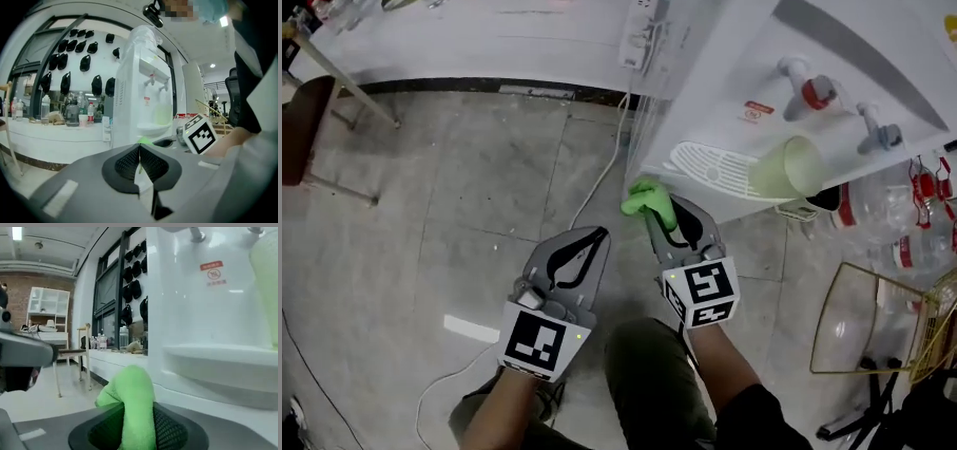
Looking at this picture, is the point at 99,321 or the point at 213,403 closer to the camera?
the point at 213,403

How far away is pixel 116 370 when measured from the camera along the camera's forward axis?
0.791m

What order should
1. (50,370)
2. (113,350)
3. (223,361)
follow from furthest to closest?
(50,370), (113,350), (223,361)

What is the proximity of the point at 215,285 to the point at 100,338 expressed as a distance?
3.928 ft

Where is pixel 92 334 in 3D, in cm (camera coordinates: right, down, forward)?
(-94.0, -9.8, 188.8)

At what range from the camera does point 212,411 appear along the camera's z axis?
0.245 ft

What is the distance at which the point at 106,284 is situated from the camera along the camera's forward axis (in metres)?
1.644

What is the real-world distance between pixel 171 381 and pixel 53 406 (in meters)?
0.902

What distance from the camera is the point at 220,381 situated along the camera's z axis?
0.239 feet

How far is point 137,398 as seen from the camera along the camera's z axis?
0.276ft

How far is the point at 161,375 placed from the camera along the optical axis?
126 mm

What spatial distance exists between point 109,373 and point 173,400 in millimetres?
867

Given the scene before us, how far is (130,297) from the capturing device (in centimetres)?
120.9

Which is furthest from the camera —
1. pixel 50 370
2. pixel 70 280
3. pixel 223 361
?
pixel 70 280

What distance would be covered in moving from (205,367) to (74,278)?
145.77 inches

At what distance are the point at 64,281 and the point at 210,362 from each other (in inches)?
142.36

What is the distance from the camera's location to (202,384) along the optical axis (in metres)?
0.088

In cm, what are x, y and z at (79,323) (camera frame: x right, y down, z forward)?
(-116.7, -33.8, 177.5)

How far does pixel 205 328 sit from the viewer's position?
0.116 metres

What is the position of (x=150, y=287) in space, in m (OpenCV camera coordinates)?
(0.019, -0.080, 0.148)

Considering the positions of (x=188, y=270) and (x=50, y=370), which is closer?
(x=188, y=270)

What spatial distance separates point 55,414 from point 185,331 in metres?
0.851

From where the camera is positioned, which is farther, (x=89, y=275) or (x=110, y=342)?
(x=89, y=275)
